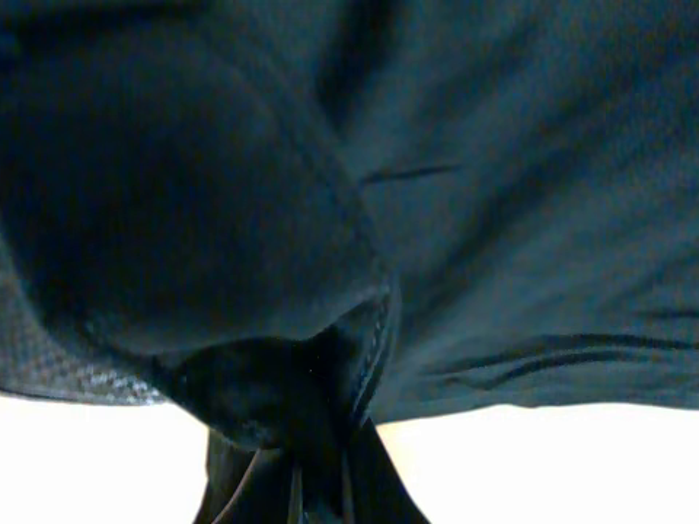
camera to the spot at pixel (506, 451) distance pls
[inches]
Roughly 13.4 inches from the viewpoint.
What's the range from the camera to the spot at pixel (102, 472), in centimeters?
Approximately 33.5 centimeters.
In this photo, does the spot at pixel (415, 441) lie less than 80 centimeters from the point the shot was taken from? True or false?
True
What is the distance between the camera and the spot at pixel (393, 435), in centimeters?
Around 33.0 centimeters.
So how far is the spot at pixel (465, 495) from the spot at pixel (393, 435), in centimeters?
approx 8.2 centimeters
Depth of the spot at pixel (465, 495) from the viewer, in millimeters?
The spot at pixel (465, 495) sits about 356 millimeters away.
